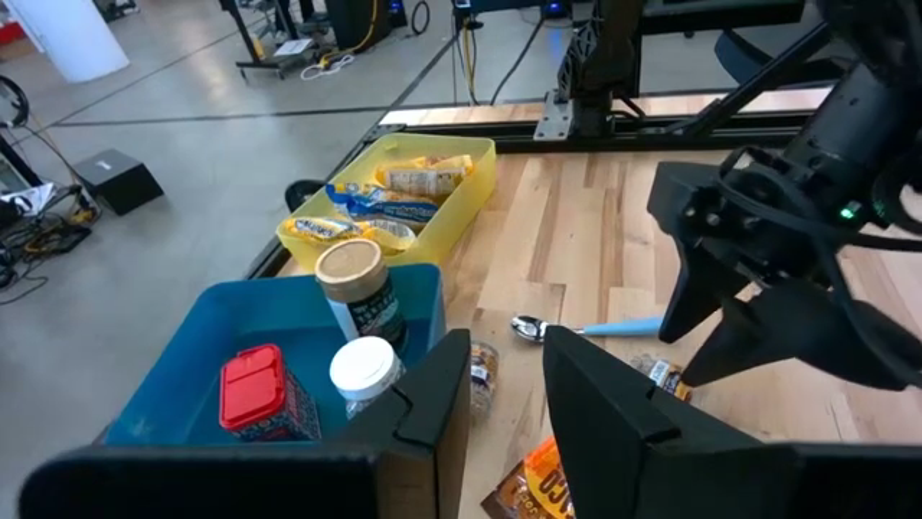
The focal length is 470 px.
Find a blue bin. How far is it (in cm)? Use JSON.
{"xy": [248, 315], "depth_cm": 49.9}
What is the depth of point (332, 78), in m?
4.057
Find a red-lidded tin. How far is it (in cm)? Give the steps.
Pixel: (267, 413)
Opposite edges: (221, 394), (305, 391)
Size in pixels = √((305 - 221)² + (394 - 391)²) = 84 px
Actual size ≈ 6.5 cm
Depth = focal length · actual size / size in pixels = 470 · 6.5 / 84 = 36.4 cm
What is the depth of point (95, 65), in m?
4.796
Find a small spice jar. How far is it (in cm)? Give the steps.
Pixel: (350, 268)
Opposite edges: (333, 310), (392, 290)
Size in pixels = √((392 - 333)² + (310 - 290)²) = 62 px
Actual size ≈ 5.3 cm
Depth = focal length · actual size / size in pixels = 470 · 5.3 / 62 = 40.2 cm
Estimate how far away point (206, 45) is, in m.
5.295
